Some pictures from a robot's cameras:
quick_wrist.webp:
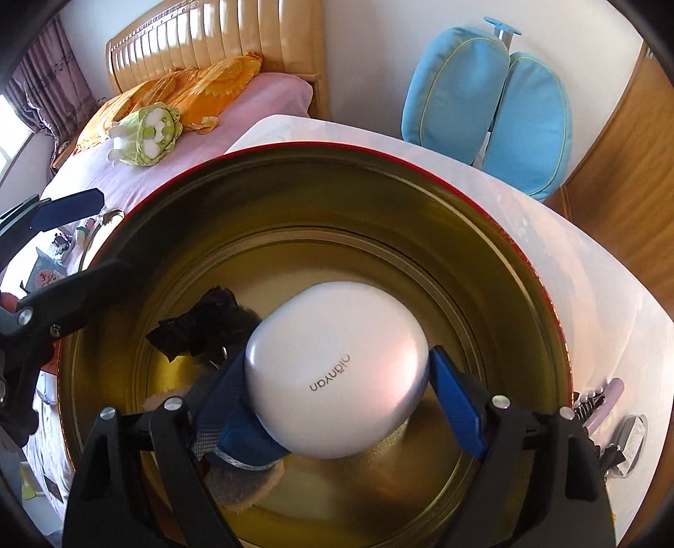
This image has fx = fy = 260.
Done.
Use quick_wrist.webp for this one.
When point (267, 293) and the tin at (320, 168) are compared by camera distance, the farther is point (267, 293).
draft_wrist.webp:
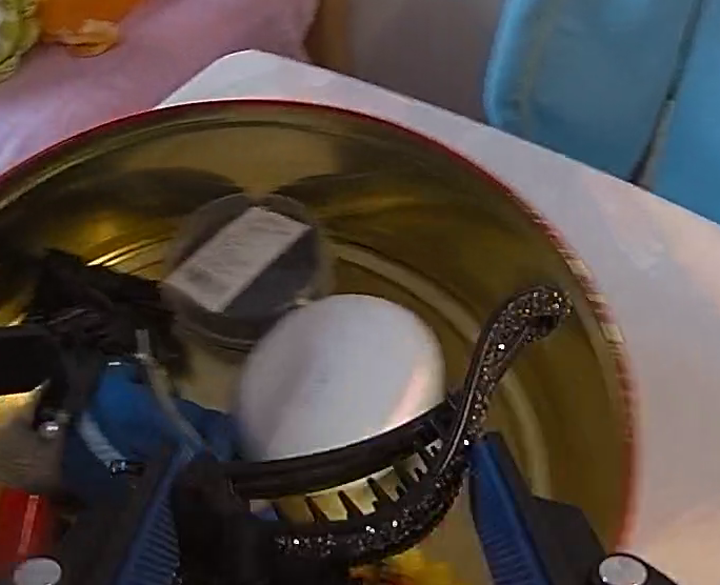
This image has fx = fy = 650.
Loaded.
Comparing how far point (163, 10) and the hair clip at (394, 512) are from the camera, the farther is point (163, 10).
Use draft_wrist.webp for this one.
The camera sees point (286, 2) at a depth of 97.3cm.
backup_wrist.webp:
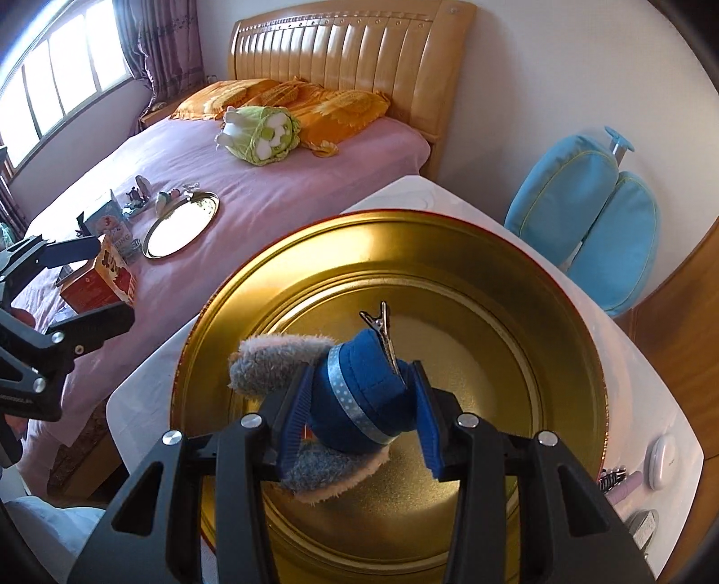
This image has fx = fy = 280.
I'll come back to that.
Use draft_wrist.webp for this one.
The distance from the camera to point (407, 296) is 30.7cm.
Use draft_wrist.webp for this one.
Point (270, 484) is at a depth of 12.8cm.
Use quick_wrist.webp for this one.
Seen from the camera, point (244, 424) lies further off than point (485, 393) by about 2.4cm.
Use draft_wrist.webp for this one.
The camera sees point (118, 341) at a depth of 23.5cm.
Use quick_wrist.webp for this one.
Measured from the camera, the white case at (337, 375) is 9.7cm away.
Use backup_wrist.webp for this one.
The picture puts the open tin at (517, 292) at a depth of 20.0cm.
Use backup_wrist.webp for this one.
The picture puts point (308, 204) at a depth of 67.8cm.
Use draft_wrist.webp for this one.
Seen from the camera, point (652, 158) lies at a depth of 74.2cm.
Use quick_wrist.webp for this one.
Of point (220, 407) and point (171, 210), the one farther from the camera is point (171, 210).
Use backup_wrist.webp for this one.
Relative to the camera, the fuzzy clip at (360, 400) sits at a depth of 10.4cm.
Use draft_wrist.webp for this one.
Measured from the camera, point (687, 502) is 24.7cm away.
